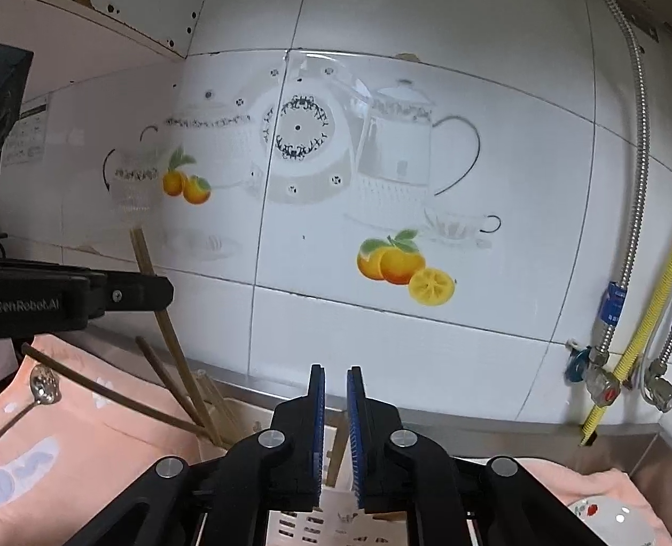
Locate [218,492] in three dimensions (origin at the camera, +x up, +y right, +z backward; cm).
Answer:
(-4.4, -2.4, -5.3)

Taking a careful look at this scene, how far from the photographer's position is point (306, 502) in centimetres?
6.0

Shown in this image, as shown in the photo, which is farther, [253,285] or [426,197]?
[253,285]

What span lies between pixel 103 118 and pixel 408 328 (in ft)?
1.482

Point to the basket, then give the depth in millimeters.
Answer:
(333, 534), 206 millimeters

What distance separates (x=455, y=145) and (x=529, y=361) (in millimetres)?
242

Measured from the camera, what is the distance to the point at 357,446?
75mm

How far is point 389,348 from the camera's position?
32.8cm

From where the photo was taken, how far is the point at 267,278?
32.9 cm

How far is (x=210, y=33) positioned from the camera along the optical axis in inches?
10.82

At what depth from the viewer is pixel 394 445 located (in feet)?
0.234

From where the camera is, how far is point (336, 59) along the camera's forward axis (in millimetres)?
271

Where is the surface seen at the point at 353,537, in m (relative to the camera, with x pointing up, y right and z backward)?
(-0.215, 0.016, -0.205)

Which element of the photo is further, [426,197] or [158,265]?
[158,265]

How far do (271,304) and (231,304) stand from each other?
4.7cm

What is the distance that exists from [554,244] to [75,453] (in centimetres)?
60.5

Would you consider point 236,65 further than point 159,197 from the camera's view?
No

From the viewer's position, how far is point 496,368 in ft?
1.043
